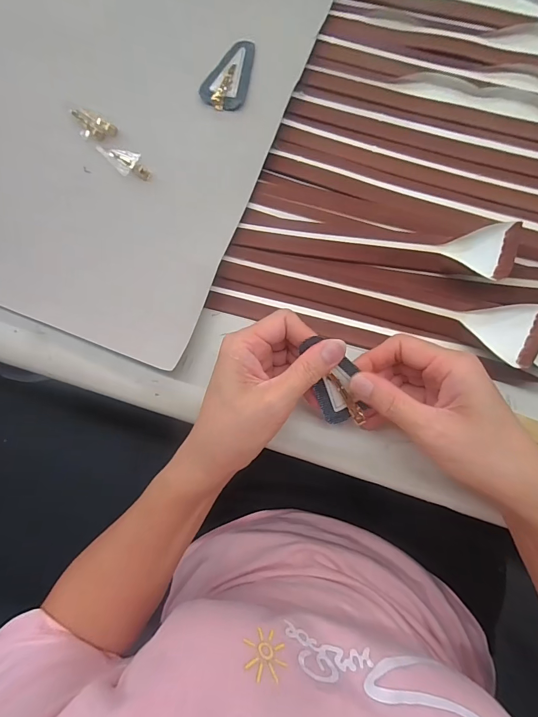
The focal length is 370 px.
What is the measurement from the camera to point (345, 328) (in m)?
0.302

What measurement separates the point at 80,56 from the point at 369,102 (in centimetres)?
27.8

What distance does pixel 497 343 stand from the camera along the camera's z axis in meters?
0.270

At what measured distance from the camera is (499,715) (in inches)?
8.46

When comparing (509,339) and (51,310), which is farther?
(51,310)

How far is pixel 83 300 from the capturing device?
0.317 m

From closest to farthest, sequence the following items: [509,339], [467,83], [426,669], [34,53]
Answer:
[426,669]
[509,339]
[467,83]
[34,53]

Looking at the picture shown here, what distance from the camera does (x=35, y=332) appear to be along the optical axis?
330mm

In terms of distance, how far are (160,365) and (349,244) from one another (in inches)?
7.27

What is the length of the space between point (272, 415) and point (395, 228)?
0.621ft

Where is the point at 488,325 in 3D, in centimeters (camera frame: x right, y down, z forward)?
(16.4, -2.5, 27.7)

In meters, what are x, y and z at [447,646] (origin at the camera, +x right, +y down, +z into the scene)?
(0.166, 0.267, 0.344)

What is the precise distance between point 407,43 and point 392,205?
15.2 centimetres

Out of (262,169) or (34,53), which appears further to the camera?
(34,53)

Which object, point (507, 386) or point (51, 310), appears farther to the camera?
point (51, 310)

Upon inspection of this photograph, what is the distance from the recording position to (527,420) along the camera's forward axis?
28.3 centimetres

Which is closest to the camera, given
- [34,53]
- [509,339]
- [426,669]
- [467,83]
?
[426,669]

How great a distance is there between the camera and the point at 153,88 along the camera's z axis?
34.5 cm

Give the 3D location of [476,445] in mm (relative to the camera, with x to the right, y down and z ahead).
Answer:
(120, 50, 214)

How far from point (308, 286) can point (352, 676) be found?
0.274 m

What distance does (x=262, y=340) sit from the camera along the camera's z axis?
24.9cm

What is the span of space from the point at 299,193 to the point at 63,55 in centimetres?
27.1

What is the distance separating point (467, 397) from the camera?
22.1cm
